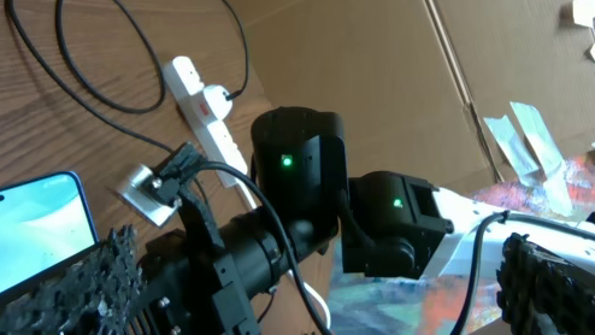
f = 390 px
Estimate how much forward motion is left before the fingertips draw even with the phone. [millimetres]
144 mm
